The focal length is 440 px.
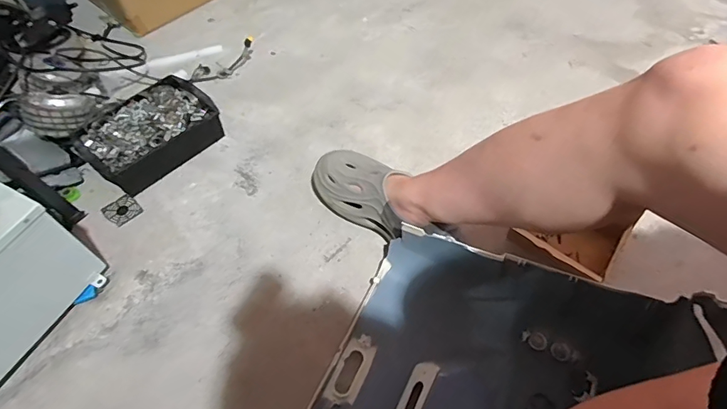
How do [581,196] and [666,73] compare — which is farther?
[581,196]

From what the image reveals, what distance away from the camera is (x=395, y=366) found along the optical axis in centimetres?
65.8

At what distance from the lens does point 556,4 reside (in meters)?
1.163

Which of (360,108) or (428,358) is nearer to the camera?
(428,358)

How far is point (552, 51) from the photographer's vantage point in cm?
106.9

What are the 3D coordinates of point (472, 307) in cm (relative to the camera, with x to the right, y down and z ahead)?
(17.0, 16.0, 68.8)

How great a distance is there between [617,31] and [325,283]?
0.953 metres

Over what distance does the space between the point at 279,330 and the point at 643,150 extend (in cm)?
55.7

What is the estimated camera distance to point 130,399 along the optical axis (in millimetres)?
673

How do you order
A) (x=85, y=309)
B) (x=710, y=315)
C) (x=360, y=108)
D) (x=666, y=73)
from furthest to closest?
(x=360, y=108) > (x=85, y=309) > (x=710, y=315) > (x=666, y=73)

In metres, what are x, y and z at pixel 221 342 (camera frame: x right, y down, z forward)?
(-0.227, 0.220, 0.709)

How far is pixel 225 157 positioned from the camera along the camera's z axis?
3.019 ft

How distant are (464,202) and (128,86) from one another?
90.8 centimetres

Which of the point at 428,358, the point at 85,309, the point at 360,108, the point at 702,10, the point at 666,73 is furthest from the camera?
the point at 702,10

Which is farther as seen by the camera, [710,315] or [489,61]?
[489,61]

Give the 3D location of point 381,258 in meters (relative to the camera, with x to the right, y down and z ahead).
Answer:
(0.031, 0.094, 0.778)

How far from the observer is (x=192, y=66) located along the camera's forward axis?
107.4 cm

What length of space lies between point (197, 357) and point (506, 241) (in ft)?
1.794

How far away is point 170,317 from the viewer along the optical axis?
2.416ft

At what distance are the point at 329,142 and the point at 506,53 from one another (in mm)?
506

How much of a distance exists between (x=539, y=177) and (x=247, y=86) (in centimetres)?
77.4

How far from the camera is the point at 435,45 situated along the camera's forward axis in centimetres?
109.7

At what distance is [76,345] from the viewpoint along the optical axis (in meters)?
0.729
